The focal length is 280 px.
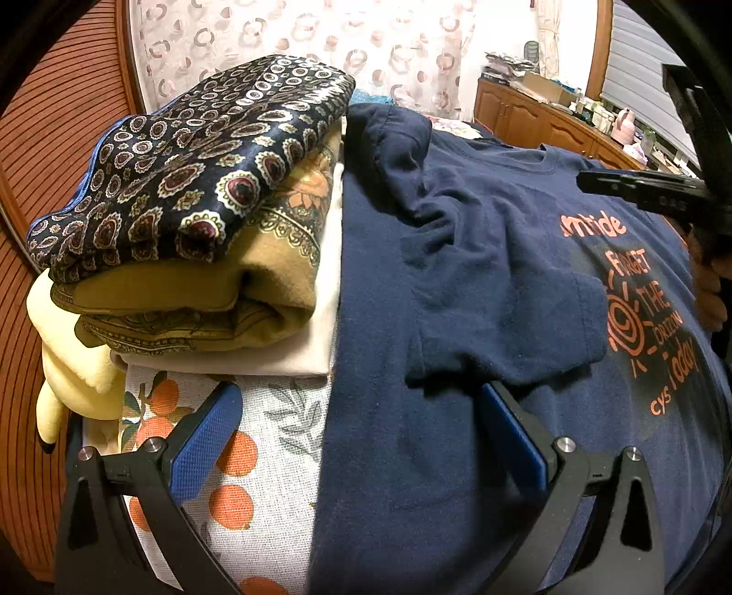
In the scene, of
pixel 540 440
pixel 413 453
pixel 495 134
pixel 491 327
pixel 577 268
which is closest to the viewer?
pixel 540 440

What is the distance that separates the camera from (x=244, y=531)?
3.04 inches

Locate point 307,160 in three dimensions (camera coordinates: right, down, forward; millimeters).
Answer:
(-26, -74, 127)

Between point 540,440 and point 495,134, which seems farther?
point 495,134

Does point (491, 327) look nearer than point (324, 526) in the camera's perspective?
No

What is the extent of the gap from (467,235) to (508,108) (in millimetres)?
2029

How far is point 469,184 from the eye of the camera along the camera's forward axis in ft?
0.645

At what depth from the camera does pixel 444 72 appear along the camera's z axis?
55.27 inches

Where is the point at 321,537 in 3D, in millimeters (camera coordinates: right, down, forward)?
(-14, 82, 76)

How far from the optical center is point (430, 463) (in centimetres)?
9.2

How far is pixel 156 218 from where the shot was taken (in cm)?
6.1

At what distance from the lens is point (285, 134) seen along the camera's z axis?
0.094 meters

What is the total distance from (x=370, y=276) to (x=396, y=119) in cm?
12.3

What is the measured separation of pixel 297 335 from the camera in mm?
112

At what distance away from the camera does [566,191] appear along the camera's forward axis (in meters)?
0.224

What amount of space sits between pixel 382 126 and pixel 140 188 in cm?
15.9

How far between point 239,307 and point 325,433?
57 millimetres

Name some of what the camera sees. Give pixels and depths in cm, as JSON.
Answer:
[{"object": "navy T-shirt", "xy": [458, 284], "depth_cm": 13.8}]
